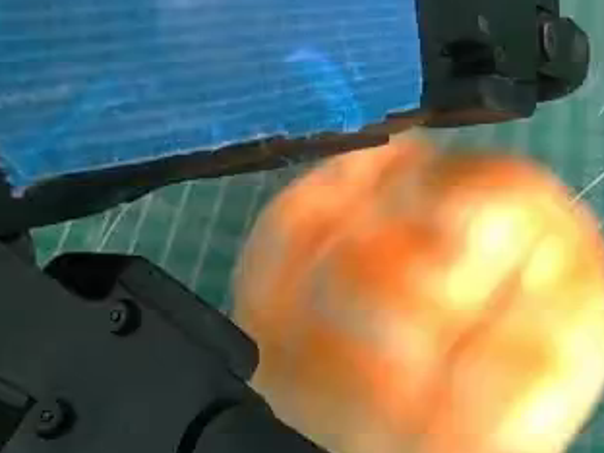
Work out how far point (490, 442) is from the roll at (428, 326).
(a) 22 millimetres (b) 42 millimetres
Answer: a
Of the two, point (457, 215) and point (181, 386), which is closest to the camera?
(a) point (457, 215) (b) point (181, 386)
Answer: b
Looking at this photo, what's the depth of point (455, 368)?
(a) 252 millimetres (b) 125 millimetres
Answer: b
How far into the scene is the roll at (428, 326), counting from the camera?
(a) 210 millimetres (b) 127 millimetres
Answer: b
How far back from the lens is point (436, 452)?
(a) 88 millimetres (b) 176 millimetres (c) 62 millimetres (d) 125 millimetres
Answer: d
